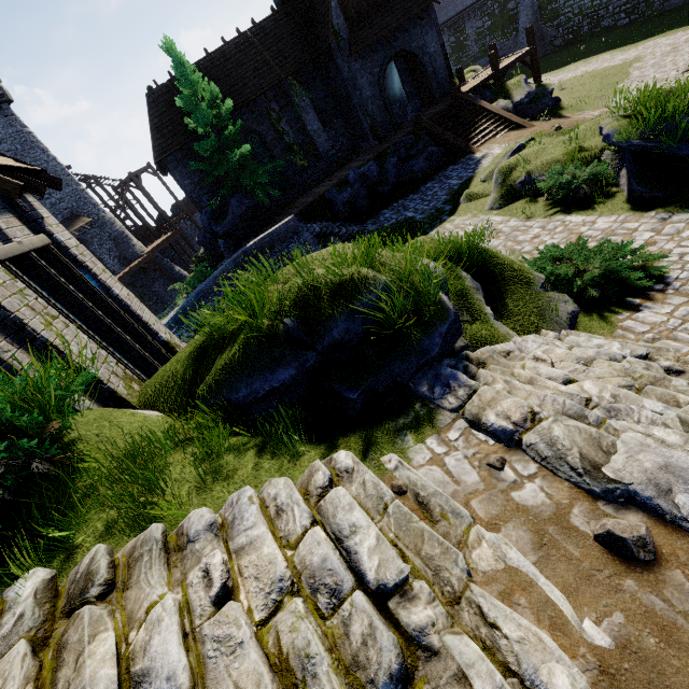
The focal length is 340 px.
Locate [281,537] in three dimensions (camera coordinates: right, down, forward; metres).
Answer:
(-0.52, 1.61, 2.86)

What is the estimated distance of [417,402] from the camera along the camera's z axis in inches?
167

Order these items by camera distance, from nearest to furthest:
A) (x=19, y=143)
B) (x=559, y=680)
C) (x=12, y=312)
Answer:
(x=559, y=680) < (x=12, y=312) < (x=19, y=143)

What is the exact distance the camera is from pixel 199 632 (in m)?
2.21

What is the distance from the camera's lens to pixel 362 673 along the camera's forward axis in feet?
6.45

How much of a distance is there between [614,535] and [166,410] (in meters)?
5.68

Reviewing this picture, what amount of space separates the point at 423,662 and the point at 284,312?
3787 mm

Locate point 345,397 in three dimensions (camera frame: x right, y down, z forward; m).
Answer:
(0.01, 0.70, 4.55)

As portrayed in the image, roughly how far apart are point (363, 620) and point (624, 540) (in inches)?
71.0

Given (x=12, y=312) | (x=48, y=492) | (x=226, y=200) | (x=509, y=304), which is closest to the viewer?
(x=48, y=492)

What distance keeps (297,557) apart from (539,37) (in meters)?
53.9

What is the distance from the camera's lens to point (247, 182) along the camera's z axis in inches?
764

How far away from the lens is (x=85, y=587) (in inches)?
95.5

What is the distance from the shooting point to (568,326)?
19.4 ft

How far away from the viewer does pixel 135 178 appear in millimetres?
37312

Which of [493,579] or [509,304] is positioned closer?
[493,579]

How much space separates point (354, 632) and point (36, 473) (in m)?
3.47

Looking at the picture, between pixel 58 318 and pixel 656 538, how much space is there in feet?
24.9

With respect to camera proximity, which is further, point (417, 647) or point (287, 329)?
point (287, 329)

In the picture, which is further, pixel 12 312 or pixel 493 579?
pixel 12 312

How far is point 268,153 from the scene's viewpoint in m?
23.3

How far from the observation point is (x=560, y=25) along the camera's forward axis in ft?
116

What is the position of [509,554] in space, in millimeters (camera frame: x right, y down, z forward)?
(1213, 1545, 2529)
